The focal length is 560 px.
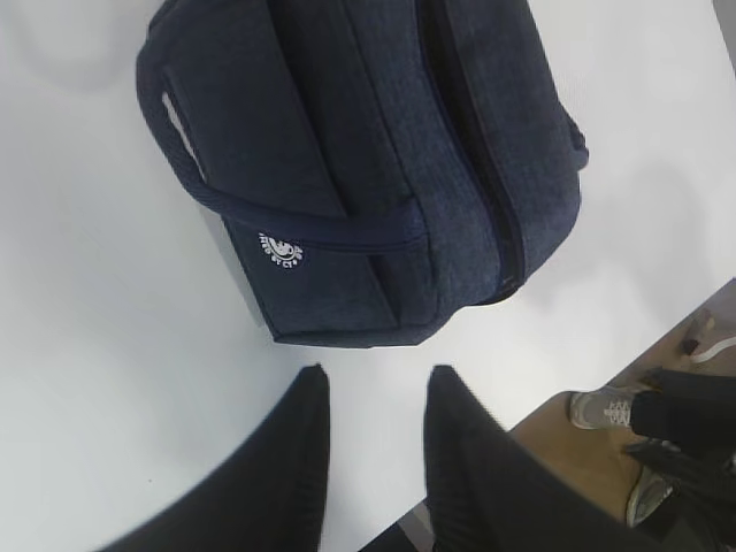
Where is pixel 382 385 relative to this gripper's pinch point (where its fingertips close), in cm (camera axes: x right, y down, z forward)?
(0.8, 6.2, 31.0)

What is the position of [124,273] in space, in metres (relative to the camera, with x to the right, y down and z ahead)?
(-0.147, 0.010, 0.345)

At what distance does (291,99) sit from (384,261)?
8.3cm

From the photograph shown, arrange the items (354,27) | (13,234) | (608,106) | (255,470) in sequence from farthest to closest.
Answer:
1. (608,106)
2. (13,234)
3. (354,27)
4. (255,470)

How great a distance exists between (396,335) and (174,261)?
16.6cm

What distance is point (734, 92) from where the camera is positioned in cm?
70.9

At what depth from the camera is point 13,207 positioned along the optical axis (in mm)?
320

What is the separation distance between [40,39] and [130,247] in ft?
0.43

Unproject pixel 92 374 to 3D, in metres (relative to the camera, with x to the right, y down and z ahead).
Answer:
(-0.161, 0.068, 0.333)

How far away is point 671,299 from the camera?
614 millimetres

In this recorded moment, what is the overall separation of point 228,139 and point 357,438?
0.24 m

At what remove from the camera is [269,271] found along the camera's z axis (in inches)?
13.09

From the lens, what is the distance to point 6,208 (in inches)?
12.55

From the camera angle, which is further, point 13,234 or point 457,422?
point 13,234

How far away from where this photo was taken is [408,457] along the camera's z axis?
43.7cm

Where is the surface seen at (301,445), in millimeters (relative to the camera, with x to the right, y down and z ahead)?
(-10, 28, 84)

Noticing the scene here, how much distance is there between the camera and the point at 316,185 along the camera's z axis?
257mm

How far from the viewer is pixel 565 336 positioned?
0.53m

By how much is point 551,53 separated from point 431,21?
33.2 centimetres

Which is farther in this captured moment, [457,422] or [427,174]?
[427,174]

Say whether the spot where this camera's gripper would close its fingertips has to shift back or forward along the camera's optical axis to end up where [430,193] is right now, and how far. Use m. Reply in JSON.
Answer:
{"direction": "forward", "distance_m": 0.119}

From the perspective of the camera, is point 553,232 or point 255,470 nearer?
point 255,470

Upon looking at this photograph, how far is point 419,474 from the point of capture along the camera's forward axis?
0.44 metres

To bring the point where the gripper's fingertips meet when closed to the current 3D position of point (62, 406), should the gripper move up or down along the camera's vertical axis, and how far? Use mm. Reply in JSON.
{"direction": "down", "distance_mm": 50}

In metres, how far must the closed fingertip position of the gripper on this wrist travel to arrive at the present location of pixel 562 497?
0.05

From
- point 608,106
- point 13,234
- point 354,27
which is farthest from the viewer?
point 608,106

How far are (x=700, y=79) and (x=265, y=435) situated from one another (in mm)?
751
